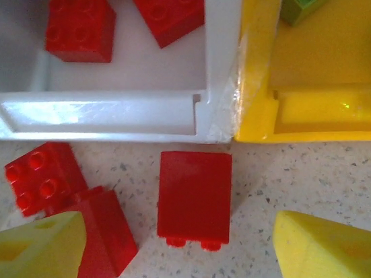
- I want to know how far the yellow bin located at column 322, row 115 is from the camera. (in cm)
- 10.0 cm
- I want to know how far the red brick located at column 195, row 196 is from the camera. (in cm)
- 11.5 cm
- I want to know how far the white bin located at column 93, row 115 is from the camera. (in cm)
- 11.7 cm
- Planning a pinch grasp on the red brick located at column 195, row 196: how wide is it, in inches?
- 1.2 in
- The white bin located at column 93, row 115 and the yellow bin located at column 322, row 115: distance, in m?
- 0.094 m
